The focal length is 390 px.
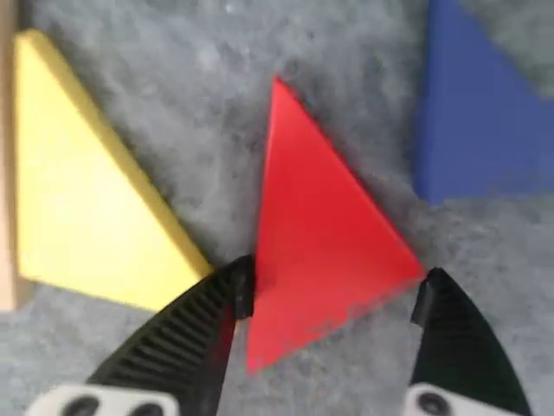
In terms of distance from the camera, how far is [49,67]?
93mm

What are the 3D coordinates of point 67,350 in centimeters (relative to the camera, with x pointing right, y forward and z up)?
(-7.9, 14.1, -5.1)

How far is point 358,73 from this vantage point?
9.8cm

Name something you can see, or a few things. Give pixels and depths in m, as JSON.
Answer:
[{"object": "flat red wooden triangle", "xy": [321, 235], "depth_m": 0.111}, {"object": "large yellow wooden triangle", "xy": [86, 190], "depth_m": 0.105}]

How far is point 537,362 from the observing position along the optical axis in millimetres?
138

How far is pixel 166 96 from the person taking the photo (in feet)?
0.333

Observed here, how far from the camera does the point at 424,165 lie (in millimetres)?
99

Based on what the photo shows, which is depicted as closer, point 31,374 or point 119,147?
point 119,147

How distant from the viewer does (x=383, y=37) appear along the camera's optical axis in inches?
3.74

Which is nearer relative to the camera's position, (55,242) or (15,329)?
(55,242)

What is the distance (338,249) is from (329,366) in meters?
0.053

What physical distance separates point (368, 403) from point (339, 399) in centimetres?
1.1

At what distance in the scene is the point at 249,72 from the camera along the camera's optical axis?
99mm

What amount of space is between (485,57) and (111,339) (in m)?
0.142

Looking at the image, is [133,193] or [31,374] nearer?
[133,193]

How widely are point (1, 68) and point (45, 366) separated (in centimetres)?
10.8

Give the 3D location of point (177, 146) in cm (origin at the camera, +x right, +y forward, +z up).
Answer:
(-2.9, 10.7, 1.7)

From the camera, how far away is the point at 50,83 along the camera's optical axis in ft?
0.307
